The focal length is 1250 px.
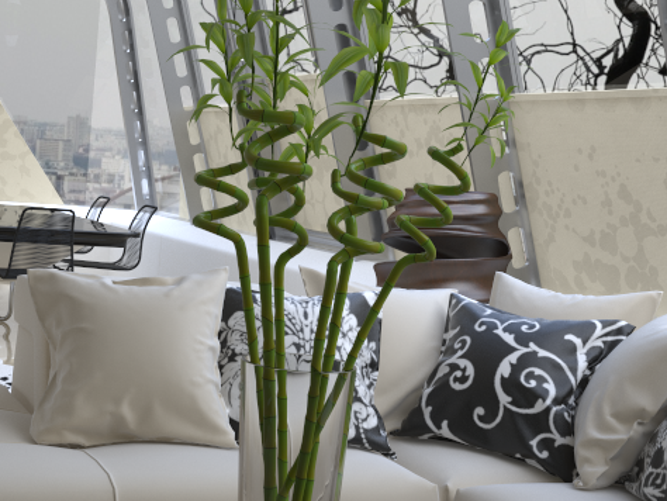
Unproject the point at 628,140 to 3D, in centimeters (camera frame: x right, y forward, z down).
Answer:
(130, 571, -50)

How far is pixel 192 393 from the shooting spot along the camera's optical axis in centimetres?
348

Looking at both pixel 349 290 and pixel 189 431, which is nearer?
pixel 189 431

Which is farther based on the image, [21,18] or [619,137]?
[21,18]

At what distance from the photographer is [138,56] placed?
11.9 m

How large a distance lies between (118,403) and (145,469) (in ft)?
0.91

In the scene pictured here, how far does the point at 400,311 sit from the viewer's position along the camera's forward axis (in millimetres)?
4037

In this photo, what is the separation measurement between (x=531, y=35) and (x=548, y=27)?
0.49ft

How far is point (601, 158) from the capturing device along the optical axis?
19.4ft

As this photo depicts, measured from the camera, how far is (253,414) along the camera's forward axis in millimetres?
2134

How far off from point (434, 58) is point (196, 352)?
13.0ft

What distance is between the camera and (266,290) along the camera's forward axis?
211 cm

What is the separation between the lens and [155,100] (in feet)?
38.6

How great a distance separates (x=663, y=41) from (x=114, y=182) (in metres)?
8.22

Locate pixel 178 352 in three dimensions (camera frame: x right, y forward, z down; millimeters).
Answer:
(-437, 3500, 287)

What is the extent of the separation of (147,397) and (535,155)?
3414 millimetres

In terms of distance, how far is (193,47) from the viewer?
7.51 feet

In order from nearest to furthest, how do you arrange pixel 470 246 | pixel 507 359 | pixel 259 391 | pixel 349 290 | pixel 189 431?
pixel 259 391 → pixel 189 431 → pixel 507 359 → pixel 349 290 → pixel 470 246

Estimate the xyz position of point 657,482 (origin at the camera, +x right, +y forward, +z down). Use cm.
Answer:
(80, 326, 57)

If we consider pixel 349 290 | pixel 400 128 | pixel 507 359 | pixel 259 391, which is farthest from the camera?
pixel 400 128

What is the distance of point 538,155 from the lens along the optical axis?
6348 millimetres

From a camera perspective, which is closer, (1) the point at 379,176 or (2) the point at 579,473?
(2) the point at 579,473

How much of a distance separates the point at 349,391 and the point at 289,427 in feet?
0.41
